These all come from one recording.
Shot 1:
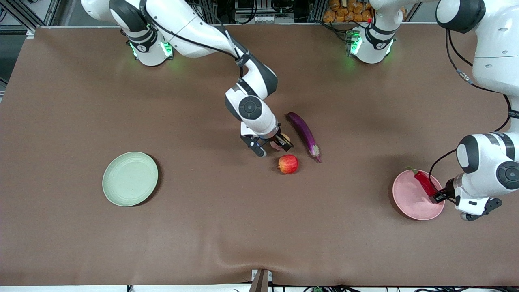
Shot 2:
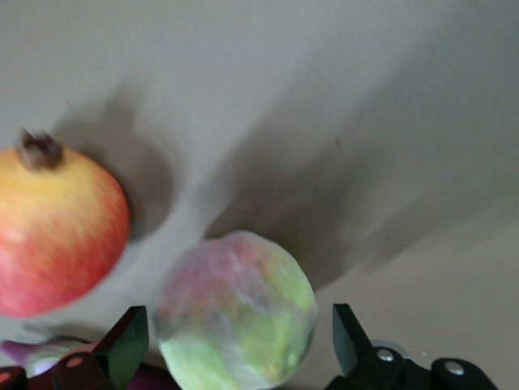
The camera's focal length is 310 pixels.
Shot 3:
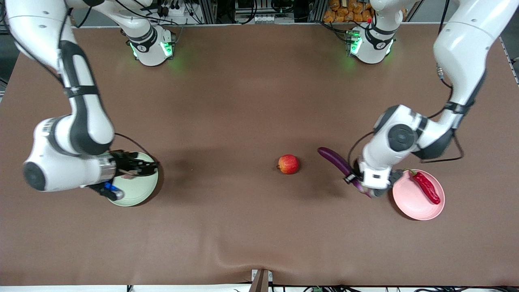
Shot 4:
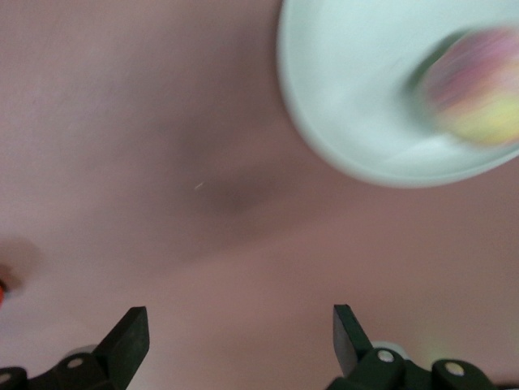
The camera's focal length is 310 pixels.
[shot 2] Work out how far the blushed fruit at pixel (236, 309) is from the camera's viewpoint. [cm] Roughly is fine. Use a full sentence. The camera is separated from the blushed fruit at pixel (236, 309) by 13 cm.
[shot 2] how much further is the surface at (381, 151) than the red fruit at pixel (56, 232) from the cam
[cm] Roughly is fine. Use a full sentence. With the red fruit at pixel (56, 232) set to zero depth, the surface at (381, 151) sits at 3 cm.
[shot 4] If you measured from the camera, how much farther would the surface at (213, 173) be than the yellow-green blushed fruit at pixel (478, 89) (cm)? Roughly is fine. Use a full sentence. From the viewpoint, the surface at (213, 173) is farther than the yellow-green blushed fruit at pixel (478, 89) by approximately 13 cm.
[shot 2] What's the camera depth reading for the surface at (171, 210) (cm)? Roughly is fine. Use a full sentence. Seen from the camera, the surface at (171, 210) lies at a depth of 18 cm.
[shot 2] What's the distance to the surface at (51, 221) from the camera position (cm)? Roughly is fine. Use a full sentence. The surface at (51, 221) appears at a camera distance of 12 cm.
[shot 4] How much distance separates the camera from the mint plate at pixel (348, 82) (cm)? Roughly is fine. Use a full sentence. The mint plate at pixel (348, 82) is at a depth of 25 cm.
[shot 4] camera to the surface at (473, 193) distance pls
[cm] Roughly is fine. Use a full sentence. Along the camera's viewing axis, the surface at (473, 193) is 31 cm out.
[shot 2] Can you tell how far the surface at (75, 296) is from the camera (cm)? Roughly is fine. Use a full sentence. The camera sees the surface at (75, 296) at a depth of 14 cm.
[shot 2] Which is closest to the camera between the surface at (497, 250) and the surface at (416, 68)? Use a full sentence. In the comparison between the surface at (497, 250) and the surface at (416, 68), the closer to the camera is the surface at (416, 68).
